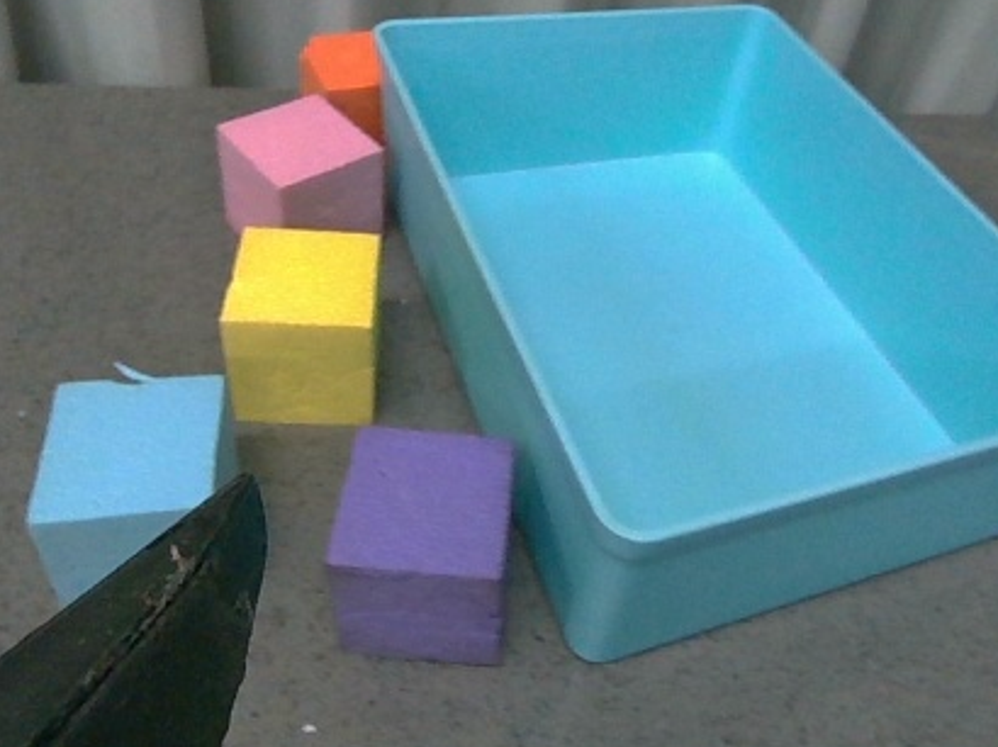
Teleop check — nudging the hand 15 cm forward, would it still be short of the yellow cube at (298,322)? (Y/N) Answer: Y
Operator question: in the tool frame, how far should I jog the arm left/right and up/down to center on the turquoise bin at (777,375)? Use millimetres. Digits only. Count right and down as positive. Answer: (+95, +207)
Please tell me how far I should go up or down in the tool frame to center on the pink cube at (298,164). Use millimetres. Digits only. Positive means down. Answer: +106
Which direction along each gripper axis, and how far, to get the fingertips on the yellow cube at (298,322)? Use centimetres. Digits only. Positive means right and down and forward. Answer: (-11.1, +12.8, +23.7)
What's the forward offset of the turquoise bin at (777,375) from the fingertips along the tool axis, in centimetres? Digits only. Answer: 31.3
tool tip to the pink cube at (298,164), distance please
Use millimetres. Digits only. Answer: 380
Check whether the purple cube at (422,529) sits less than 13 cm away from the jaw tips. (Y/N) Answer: N
